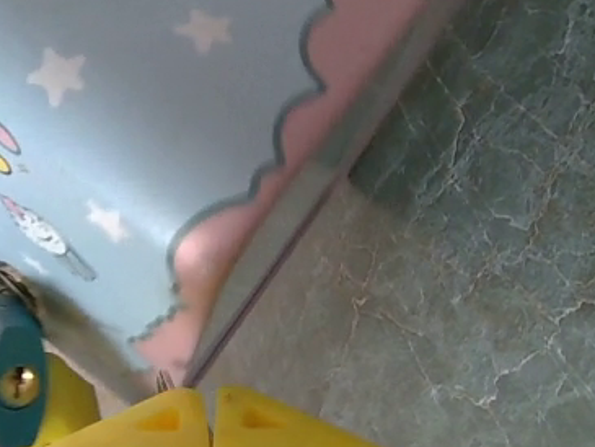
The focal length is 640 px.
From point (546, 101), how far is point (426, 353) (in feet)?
0.334

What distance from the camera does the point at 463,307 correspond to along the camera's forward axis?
0.692 feet

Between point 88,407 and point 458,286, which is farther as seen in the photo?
point 458,286

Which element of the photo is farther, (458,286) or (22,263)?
(458,286)

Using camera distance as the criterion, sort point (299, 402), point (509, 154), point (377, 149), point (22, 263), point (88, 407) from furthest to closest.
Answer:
point (299, 402) > point (377, 149) > point (509, 154) > point (88, 407) > point (22, 263)

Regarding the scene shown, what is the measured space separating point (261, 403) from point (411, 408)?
0.573ft

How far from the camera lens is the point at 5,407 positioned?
0.118 metres

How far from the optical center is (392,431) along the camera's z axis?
263mm

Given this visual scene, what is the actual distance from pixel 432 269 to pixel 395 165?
0.039 metres

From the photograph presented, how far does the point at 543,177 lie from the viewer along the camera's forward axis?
0.173 metres

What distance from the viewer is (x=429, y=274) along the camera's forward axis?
225 mm

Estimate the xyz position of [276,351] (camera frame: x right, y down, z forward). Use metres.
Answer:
(-0.013, 0.071, 0.364)

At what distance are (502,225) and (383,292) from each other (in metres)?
0.073

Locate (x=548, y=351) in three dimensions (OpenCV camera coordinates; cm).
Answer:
(6.6, 3.4, 18.2)

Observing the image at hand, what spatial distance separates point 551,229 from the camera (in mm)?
174

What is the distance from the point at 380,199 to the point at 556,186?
3.24 inches

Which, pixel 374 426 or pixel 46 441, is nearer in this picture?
pixel 46 441

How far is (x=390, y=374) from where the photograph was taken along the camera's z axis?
0.258m

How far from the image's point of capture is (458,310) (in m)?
0.214

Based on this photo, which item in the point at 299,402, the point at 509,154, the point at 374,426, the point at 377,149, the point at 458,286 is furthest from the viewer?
the point at 299,402

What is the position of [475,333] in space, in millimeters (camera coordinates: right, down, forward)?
(54, 34, 208)

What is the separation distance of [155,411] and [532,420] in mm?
142

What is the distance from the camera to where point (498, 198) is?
18.9 centimetres
